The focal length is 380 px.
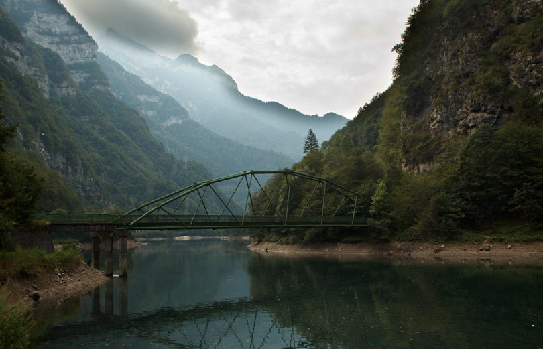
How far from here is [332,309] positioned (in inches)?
941

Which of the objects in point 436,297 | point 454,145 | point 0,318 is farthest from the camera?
point 454,145

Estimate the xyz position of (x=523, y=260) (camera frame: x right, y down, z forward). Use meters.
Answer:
(27.88, 9.59, 42.33)

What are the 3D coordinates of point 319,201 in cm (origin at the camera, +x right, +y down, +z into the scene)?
(926, 520, 7390)

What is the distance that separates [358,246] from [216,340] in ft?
171

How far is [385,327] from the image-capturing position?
18.5m

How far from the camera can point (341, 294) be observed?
94.2 ft

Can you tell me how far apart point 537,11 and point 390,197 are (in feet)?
127

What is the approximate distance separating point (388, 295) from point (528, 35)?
57.4m

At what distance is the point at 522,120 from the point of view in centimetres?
5867

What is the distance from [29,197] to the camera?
1413 inches

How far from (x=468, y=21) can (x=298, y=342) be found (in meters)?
75.5

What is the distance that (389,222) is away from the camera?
63.1 m

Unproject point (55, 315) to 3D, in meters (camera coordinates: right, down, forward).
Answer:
(-12.92, 8.43, 22.97)

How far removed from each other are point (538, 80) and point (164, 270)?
63.0m

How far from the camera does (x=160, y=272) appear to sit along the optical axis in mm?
49330

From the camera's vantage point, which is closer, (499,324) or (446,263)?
(499,324)

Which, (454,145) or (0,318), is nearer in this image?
(0,318)

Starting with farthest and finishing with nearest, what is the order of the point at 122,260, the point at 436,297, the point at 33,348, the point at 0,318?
the point at 122,260 → the point at 436,297 → the point at 33,348 → the point at 0,318

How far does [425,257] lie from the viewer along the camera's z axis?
53.5 metres

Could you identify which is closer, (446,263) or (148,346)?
(148,346)

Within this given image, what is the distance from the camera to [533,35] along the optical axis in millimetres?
61134

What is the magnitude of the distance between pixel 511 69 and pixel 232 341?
66649 millimetres
